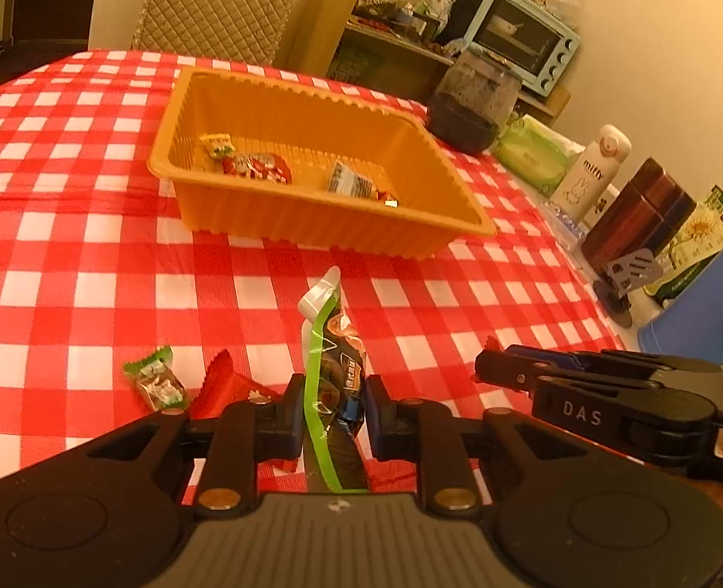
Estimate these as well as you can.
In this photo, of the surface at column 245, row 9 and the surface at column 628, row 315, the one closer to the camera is the surface at column 628, row 315.
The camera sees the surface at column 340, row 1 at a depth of 88 cm.
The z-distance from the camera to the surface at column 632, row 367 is 20 cm.
